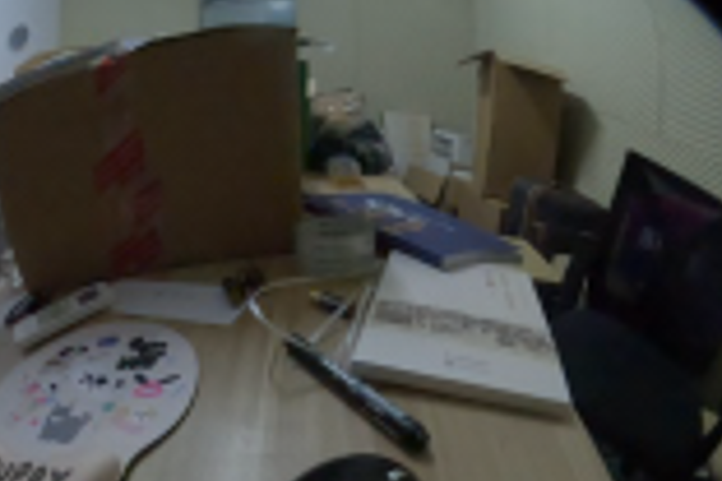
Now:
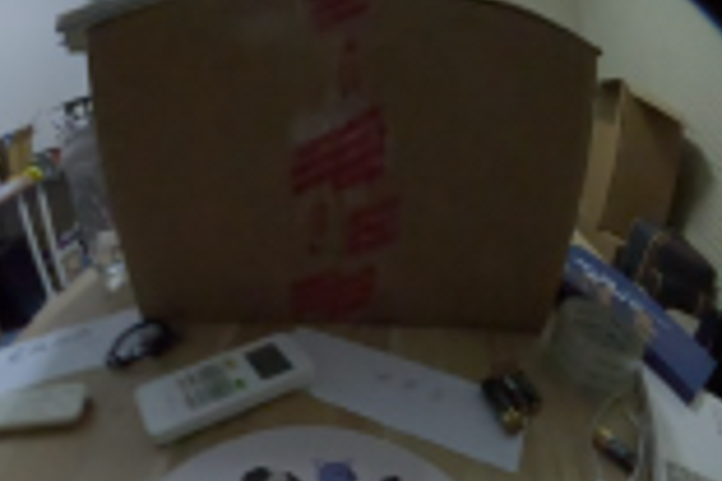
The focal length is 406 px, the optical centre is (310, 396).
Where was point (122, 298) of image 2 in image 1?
[20, 289]
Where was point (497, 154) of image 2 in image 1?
[216, 131]
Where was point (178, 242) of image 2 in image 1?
[41, 237]
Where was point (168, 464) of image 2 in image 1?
[24, 358]
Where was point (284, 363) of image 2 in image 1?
[96, 294]
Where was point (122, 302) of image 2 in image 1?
[19, 291]
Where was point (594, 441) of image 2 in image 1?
[309, 300]
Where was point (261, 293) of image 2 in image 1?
[93, 261]
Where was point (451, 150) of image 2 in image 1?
[184, 138]
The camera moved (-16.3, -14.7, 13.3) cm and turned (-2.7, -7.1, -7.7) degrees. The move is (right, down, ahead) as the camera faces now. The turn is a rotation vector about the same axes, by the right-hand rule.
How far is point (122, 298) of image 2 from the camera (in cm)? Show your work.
In image 1: (20, 289)
Lens distortion: too large to triangulate
Depth ≈ 45.3 cm
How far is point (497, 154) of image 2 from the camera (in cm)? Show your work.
In image 1: (216, 131)
Lens distortion: too large to triangulate
Depth ≈ 24.8 cm
